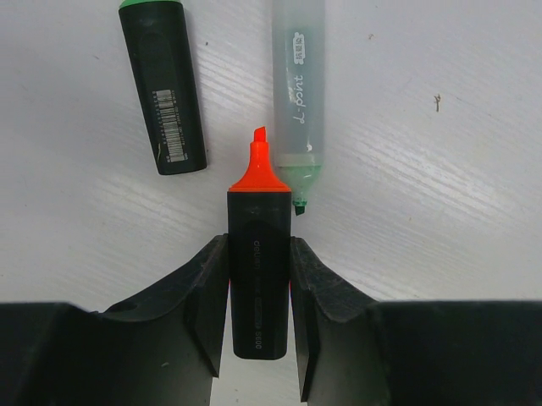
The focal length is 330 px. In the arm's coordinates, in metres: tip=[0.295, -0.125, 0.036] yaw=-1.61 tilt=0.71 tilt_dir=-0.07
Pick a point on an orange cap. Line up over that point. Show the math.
Orange cap: at (260, 178)
Spot straight below the gripper: (260, 243)
Error right in the picture ≈ 0.001 m
Error up in the picture ≈ 0.030 m
Picture right, in the arm's axes = (cos(yaw), sin(yaw)) = (cos(-1.61), sin(-1.61)) = (-0.039, -0.999)
Picture up, in the arm's axes = (-sin(yaw), cos(yaw)) = (0.999, -0.039)
Move = error right × picture right + error up × picture up = 0.001 × (-0.039, -0.999) + 0.030 × (0.999, -0.039) = (0.030, -0.002) m
New position = tip + move = (0.295, -0.125) + (0.030, -0.002) = (0.325, -0.127) m
Distance to move = √(0.030² + (-0.002)²) = 0.030 m
Lined up already (within 0.02 m)? 0.030 ≥ 0.02, so no
